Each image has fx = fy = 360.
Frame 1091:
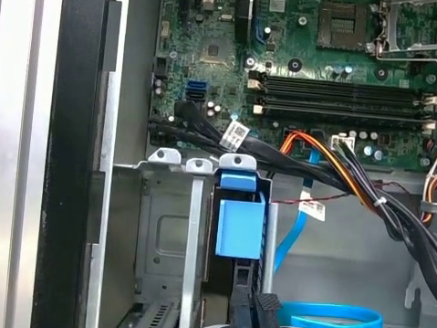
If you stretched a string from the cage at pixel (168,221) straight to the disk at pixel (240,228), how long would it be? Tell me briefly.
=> 166 millimeters or so.
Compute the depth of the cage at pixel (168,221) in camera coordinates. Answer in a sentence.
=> I'd estimate 323 millimeters.
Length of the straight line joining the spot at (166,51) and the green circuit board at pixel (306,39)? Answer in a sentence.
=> It's about 121 millimeters.
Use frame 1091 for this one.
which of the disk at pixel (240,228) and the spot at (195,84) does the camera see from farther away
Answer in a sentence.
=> The spot at (195,84) is further.
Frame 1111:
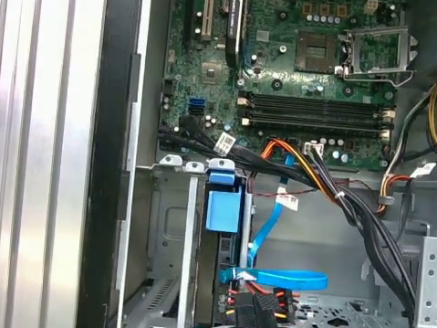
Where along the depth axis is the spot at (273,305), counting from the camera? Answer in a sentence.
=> That's 150 millimeters.
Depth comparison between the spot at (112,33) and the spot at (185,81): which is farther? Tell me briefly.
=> The spot at (185,81).
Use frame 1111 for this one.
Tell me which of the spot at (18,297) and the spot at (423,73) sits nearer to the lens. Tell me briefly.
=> The spot at (423,73), by the look of it.
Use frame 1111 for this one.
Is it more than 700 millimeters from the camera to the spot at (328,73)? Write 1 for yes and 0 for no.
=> 0
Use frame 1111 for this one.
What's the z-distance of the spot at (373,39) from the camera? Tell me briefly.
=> 378 millimeters.
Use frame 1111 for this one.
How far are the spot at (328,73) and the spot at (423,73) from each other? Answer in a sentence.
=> I'd say 91 millimeters.
